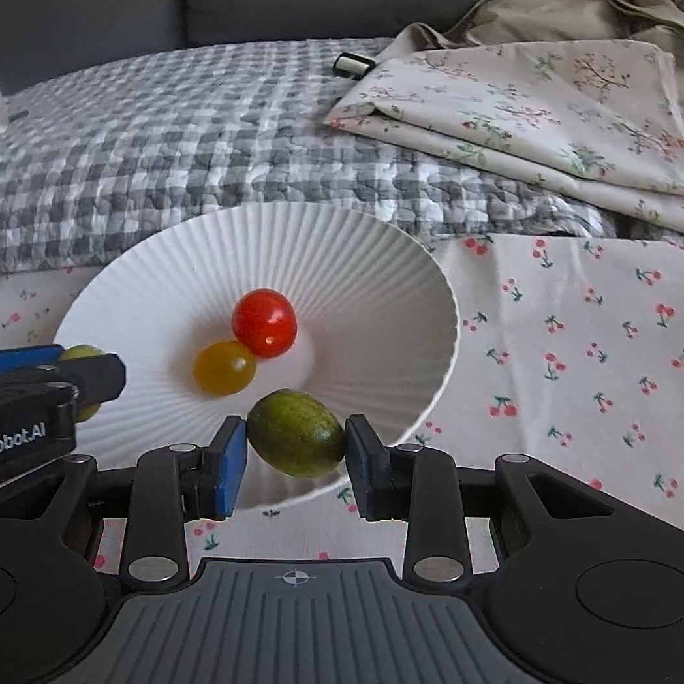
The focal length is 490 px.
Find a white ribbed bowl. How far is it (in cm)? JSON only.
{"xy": [378, 319], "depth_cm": 25.5}
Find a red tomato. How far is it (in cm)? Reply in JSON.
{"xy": [262, 319], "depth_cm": 24.9}
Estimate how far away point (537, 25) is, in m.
0.429
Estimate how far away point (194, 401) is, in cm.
24.7
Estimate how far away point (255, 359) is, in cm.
24.7
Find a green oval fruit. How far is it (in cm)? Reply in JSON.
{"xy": [294, 434], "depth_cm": 13.0}
